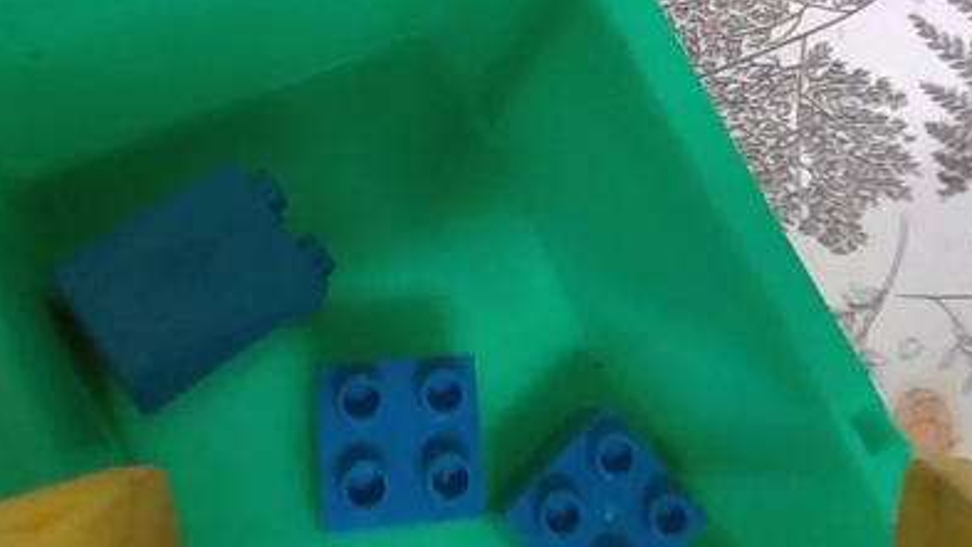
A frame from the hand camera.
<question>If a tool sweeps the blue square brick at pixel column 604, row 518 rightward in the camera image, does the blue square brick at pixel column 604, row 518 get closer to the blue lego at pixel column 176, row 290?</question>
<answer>No</answer>
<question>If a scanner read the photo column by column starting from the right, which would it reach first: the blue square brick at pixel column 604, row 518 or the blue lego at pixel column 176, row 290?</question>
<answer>The blue square brick</answer>
